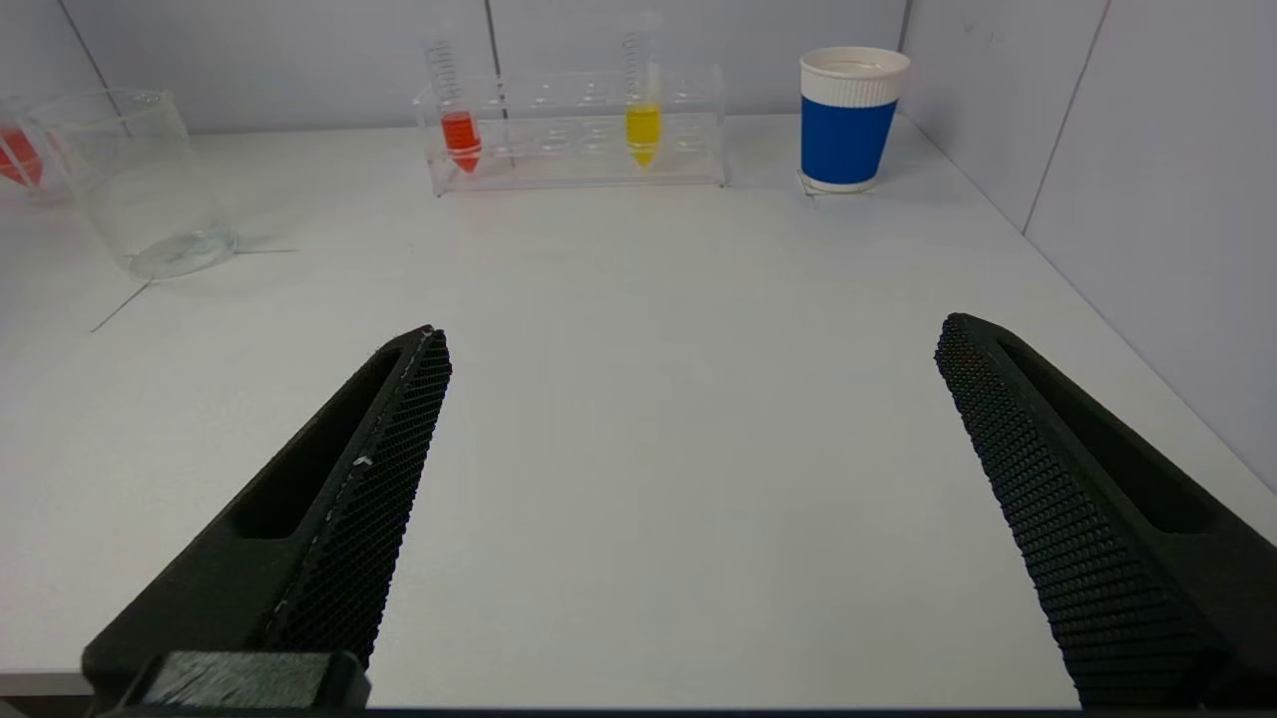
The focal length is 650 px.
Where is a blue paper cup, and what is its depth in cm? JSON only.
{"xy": [853, 76], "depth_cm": 44.0}
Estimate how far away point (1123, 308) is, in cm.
34.8
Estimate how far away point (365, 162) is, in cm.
59.2
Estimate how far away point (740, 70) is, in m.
0.645
